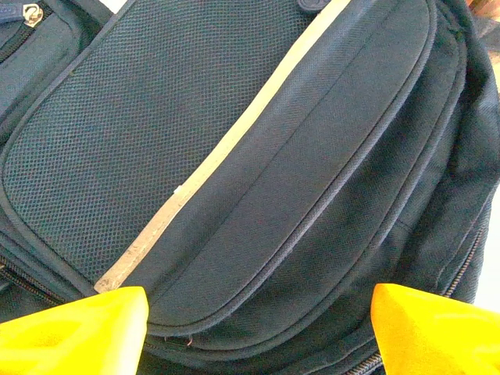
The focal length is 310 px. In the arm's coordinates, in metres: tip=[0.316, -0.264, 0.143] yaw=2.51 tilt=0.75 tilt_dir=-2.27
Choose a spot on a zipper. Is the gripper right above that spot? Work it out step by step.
Zipper: pixel (35, 17)
Going straight down, the gripper lands at: (252, 297)
Error right in the picture ≈ -0.135 m
Error up in the picture ≈ 0.163 m
Picture right, in the arm's axes = (cos(yaw), sin(yaw)) = (cos(2.51), sin(2.51)) = (-0.807, 0.590)
Picture up, in the arm's axes = (-sin(yaw), cos(yaw)) = (-0.590, -0.807)
Move = error right × picture right + error up × picture up = -0.135 × (-0.807, 0.590) + 0.163 × (-0.590, -0.807) = (0.013, -0.211) m
Goal = tip + move = (0.316, -0.264) + (0.013, -0.211) = (0.329, -0.475) m
Length of the move = √(0.013² + (-0.211)²) = 0.211 m
Lined up (within 0.02 m)? 0.211 ≥ 0.02, so no
